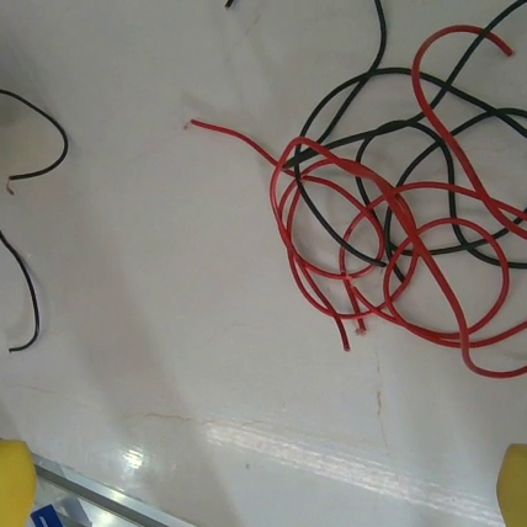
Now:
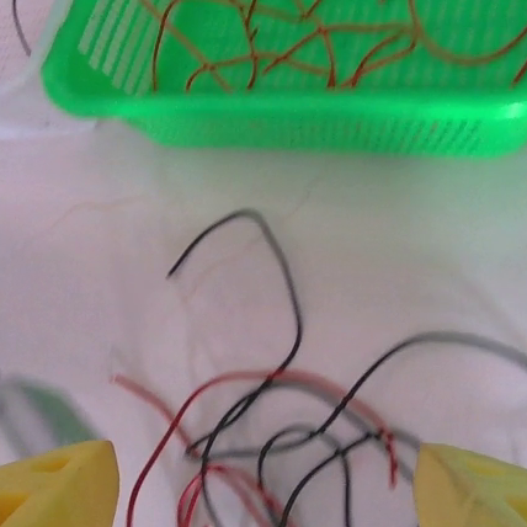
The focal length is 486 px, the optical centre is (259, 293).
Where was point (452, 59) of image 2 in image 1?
out of view
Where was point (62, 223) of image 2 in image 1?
out of view
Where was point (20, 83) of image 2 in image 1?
out of view
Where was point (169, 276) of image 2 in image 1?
[228, 6]
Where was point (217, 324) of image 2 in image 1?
[291, 43]
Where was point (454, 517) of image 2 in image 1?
on the gripper
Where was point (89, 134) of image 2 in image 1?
out of view
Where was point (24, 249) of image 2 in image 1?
[64, 19]
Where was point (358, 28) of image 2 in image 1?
out of view
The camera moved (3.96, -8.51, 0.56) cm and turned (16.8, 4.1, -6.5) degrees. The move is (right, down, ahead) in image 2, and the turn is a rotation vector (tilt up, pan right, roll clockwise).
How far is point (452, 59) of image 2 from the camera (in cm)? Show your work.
In image 1: out of view, so can't triangulate
Depth by eye ≈ 33.6 cm
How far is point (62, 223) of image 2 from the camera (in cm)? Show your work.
In image 1: out of view, so can't triangulate
Depth by eye ≈ 43.0 cm
